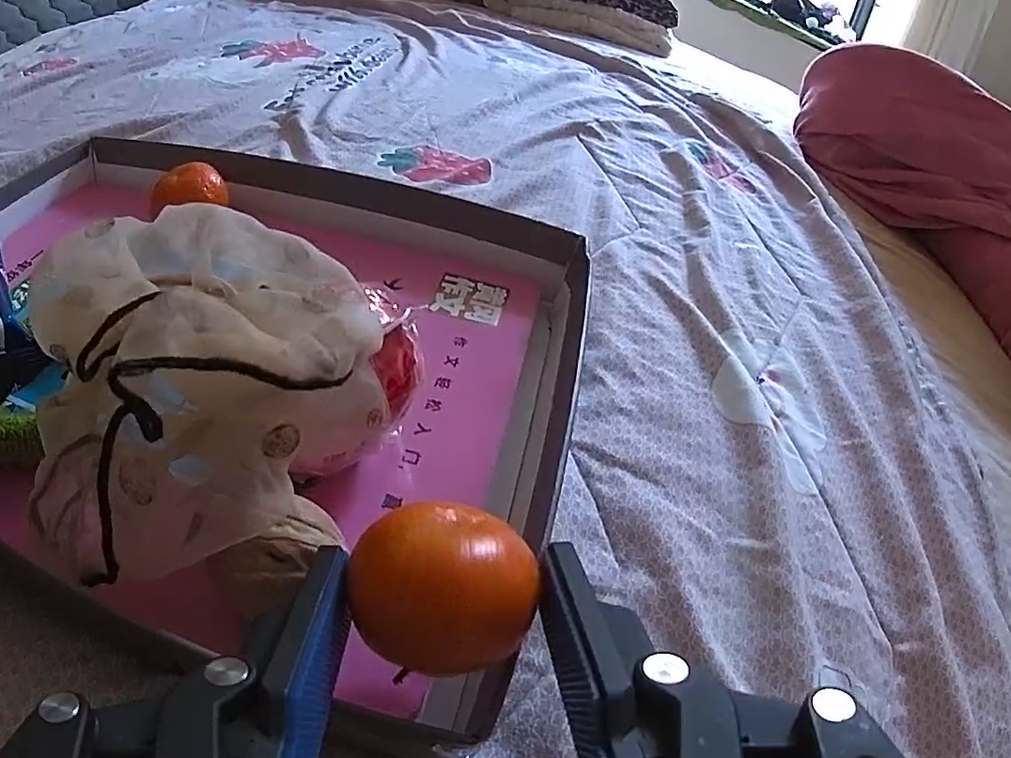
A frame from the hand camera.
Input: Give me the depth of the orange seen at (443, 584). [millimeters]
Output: 97 millimeters
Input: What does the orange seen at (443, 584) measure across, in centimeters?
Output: 3.6 centimeters
